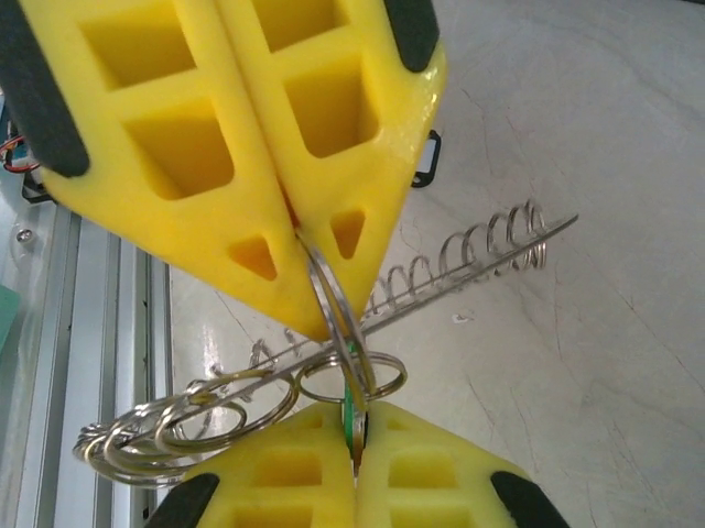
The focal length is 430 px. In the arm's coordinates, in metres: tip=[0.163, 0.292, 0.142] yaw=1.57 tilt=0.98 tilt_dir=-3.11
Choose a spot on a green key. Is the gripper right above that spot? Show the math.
Green key: pixel (350, 416)
Spot straight below the gripper: (369, 474)
Gap right in the picture ~ 0.000 m
Gap up in the picture ~ -0.001 m
Picture right, in the arm's axes = (cos(yaw), sin(yaw)) = (cos(1.57), sin(1.57)) = (0.001, 1.000)
Picture up, in the arm's axes = (-sin(yaw), cos(yaw)) = (-1.000, 0.001)
Move = gap right * picture right + gap up * picture up = 0.000 * (0.001, 1.000) + (-0.001) * (-1.000, 0.001) = (0.001, 0.000) m
Goal = tip + move = (0.163, 0.292) + (0.001, 0.000) = (0.164, 0.292) m
Length of the move = sqrt(0.001**2 + 0.000**2) = 0.001 m
Lined up (within 0.02 m)? 0.001 < 0.02, so yes
